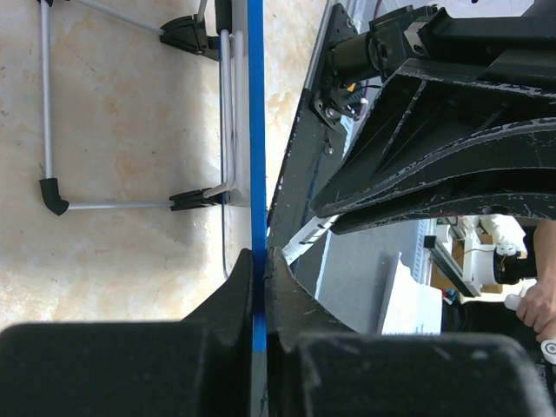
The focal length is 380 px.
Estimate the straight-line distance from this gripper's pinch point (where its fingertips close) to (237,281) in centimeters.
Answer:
4.4

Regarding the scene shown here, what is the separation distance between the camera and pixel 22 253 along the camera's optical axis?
0.231 m

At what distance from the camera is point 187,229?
33.8cm

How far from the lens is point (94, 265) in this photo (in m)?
0.269

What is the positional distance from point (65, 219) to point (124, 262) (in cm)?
5.6

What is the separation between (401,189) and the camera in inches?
6.49

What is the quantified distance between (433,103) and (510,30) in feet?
0.127

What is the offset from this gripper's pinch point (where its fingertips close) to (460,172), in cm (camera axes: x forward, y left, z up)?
(0.1, -7.8, 3.3)

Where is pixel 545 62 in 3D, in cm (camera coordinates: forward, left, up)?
(12.7, -8.8, 4.8)

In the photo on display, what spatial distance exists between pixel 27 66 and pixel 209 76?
16.6 centimetres

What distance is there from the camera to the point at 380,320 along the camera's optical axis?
64.3 cm

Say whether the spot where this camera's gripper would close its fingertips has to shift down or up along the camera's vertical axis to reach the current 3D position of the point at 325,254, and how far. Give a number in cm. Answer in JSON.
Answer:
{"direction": "down", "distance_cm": 4.3}

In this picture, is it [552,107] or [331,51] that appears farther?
[331,51]

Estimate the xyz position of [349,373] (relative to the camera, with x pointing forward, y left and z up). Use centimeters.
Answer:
(3.2, -0.6, -1.4)

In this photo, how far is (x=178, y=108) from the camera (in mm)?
335

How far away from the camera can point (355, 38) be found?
512 mm

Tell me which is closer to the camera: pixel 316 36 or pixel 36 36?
pixel 36 36

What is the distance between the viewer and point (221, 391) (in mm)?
43

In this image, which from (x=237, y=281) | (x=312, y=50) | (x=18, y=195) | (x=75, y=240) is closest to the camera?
(x=237, y=281)

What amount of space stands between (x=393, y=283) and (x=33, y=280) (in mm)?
572

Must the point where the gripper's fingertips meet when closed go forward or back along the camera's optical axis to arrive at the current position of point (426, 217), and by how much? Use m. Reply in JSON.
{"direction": "forward", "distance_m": 0.026}

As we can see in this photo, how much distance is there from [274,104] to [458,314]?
3.164 ft

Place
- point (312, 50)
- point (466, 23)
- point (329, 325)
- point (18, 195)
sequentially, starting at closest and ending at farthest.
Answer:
point (329, 325) < point (466, 23) < point (18, 195) < point (312, 50)

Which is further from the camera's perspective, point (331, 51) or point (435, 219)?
point (435, 219)

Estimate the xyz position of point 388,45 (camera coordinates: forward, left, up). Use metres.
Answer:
(0.470, -0.137, 0.203)

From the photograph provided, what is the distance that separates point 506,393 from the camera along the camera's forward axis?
0.103 feet
